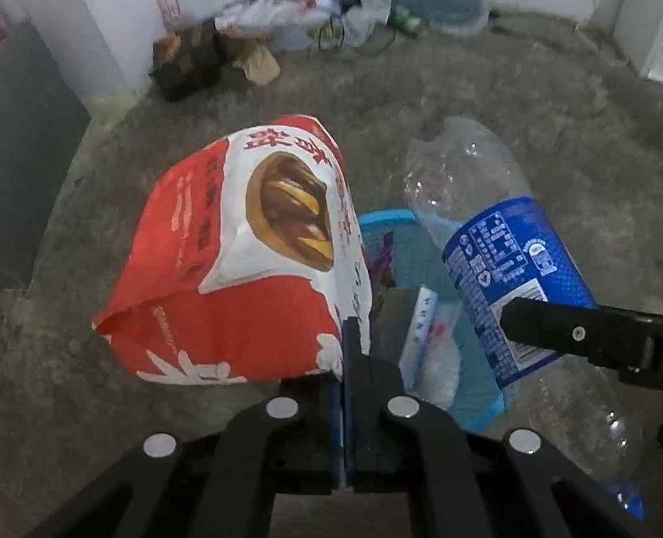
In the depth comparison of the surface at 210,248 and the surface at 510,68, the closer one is the surface at 210,248.
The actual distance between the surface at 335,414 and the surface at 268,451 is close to 2.0 cm.
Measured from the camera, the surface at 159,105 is 88.4 cm away.
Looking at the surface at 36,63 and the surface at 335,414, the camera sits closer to the surface at 335,414.
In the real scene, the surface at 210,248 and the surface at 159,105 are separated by 99.6 cm, point to point.
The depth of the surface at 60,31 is 69.4 cm.
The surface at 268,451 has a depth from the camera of 6.9 cm.
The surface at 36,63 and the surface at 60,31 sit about 12.7 cm from each other.
